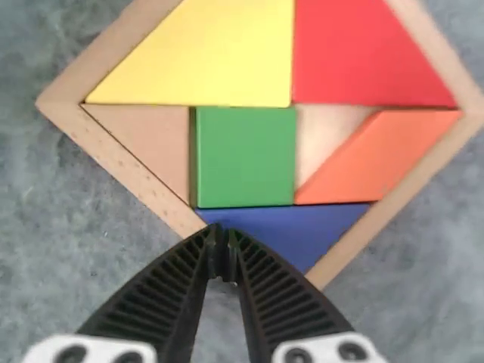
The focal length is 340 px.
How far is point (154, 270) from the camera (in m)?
0.098
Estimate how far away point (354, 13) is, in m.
0.123
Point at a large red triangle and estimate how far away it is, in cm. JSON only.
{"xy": [357, 57], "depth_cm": 12.5}
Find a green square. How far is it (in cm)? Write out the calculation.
Position in the image: (246, 145)
Edges: (246, 108), (246, 206)
Size in the image = 206 − 108 = 98 px
Real size ≈ 3.5 cm
Depth = focal length × real size / size in the image = 340 × 3.5 / 98 = 12.1 cm
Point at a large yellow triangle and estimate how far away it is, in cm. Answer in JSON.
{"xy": [217, 52], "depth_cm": 11.7}
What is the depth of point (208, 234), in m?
0.118
